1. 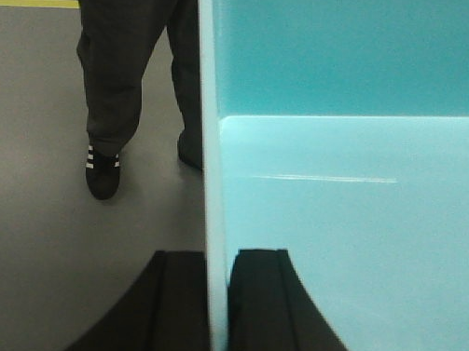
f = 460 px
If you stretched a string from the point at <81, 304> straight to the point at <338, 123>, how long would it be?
109.4 centimetres.

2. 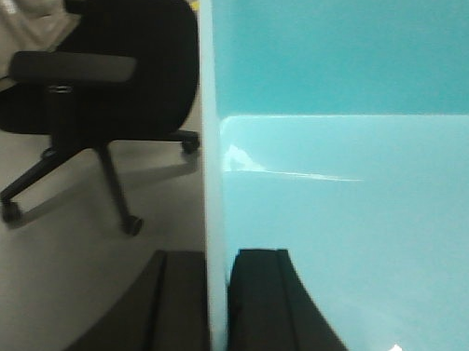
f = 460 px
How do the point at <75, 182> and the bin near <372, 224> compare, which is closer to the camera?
The bin near <372, 224>.

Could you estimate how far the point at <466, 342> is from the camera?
19.8 centimetres.

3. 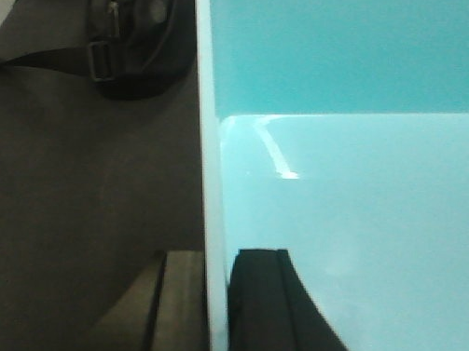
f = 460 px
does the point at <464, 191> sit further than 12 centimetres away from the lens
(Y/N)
Y.

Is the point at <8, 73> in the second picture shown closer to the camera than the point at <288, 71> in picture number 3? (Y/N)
N.

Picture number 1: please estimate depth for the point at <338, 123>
23.9 centimetres.

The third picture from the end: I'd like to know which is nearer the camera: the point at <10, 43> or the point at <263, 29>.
The point at <263, 29>.

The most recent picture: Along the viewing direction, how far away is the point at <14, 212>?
47.3 centimetres.

